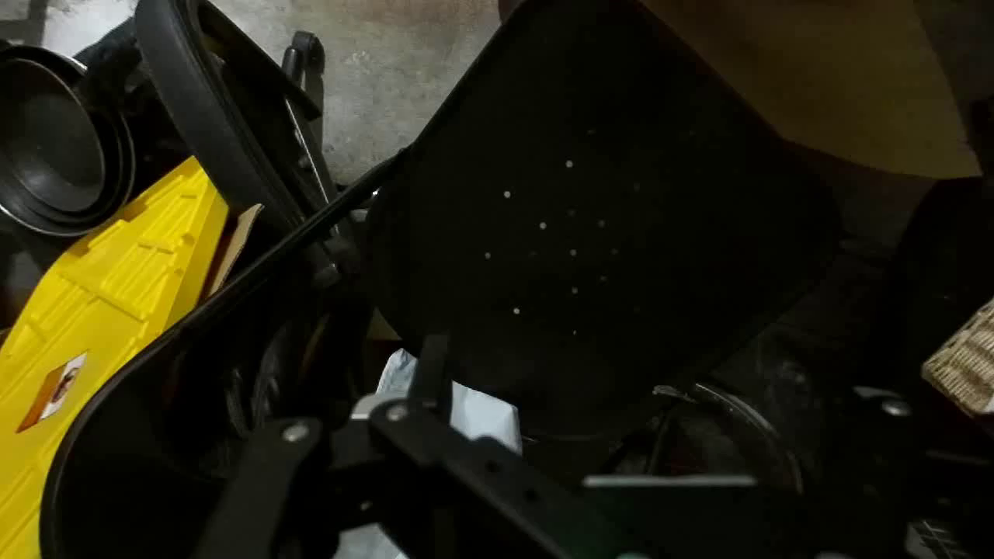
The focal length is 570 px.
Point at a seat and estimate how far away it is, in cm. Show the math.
Location: (621, 202)
Edge pixels: (456, 363), (723, 86)
Apparent span = √((723 - 456)² + (363 - 86)²) = 385 px
Actual span ≈ 39.7 cm
Depth = focal length × actual span / apparent span = 570 × 39.7 / 385 = 58.8 cm
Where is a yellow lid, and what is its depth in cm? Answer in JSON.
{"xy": [117, 287], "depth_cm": 79.8}
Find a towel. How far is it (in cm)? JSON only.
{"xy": [483, 415], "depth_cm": 62.3}
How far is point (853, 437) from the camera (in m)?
0.101
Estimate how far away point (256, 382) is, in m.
0.744
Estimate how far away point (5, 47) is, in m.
0.946
